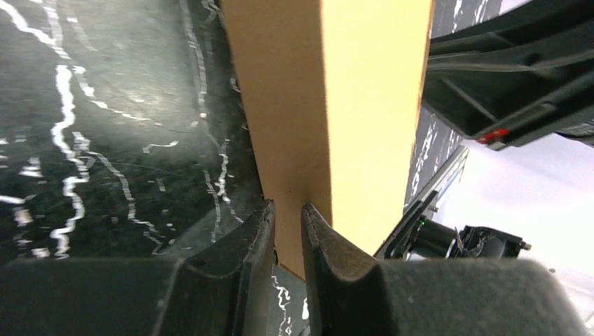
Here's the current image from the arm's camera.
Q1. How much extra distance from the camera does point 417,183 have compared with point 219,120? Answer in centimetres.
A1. 31.0cm

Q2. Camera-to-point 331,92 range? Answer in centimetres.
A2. 10.7cm

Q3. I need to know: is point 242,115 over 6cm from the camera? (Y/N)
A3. Y

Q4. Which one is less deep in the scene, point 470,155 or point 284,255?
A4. point 284,255

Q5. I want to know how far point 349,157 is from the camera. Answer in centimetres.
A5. 13.3cm

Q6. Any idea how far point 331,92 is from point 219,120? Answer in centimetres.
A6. 5.6cm

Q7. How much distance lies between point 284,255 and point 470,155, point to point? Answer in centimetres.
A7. 67.1cm

